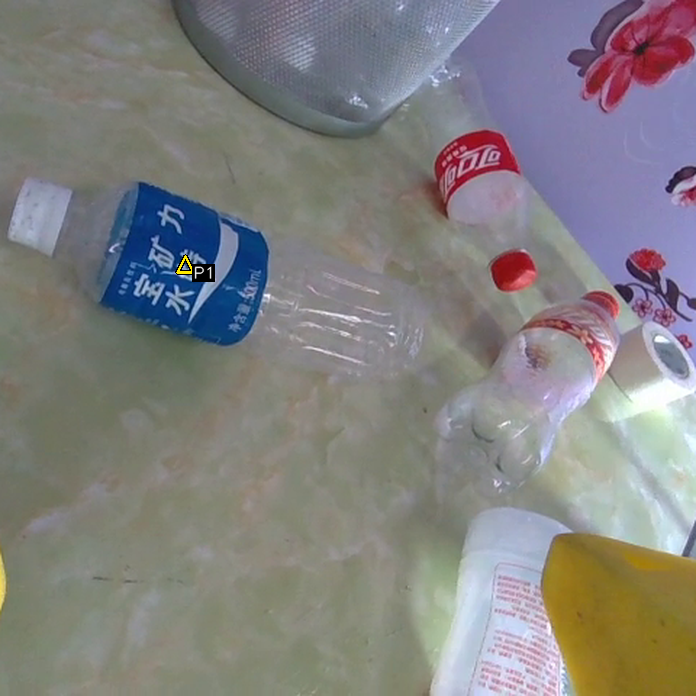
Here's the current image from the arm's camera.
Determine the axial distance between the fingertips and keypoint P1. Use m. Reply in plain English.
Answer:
0.167 m.
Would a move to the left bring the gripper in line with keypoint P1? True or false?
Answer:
True
